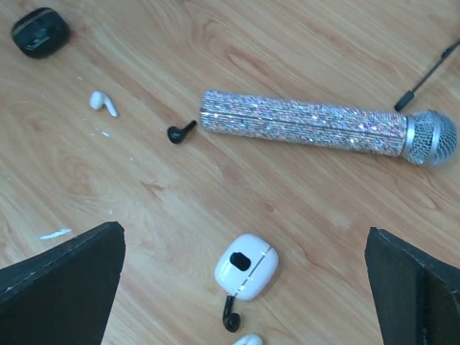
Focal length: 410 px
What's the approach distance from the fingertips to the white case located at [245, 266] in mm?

87 mm

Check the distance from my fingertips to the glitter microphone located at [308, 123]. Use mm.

233 mm

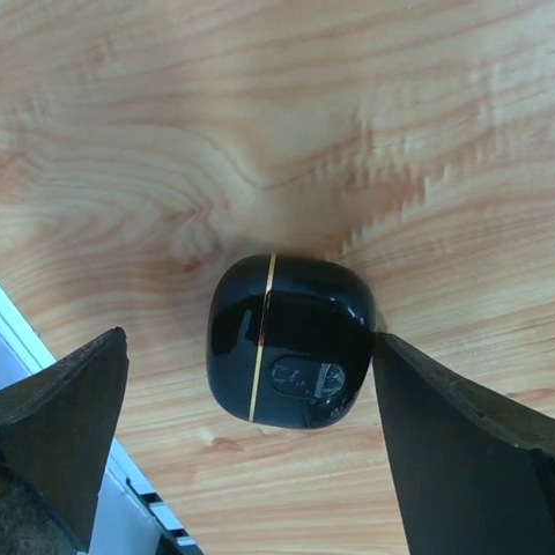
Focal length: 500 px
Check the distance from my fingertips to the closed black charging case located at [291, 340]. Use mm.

24 mm

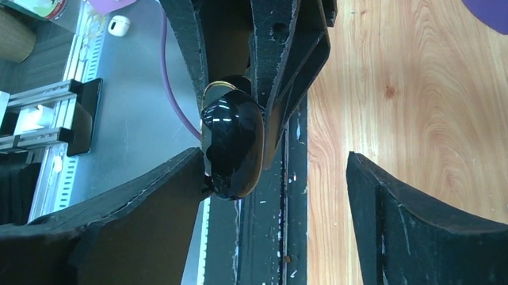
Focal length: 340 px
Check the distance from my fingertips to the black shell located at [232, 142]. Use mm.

20 mm

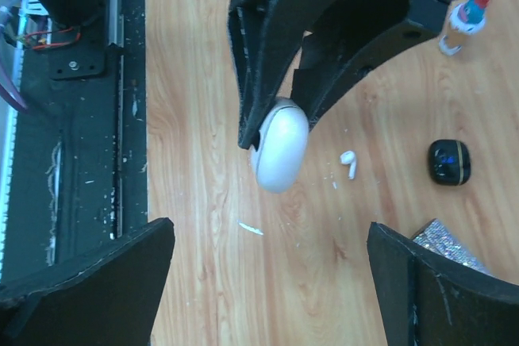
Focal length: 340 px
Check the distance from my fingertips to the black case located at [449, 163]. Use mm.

294 mm

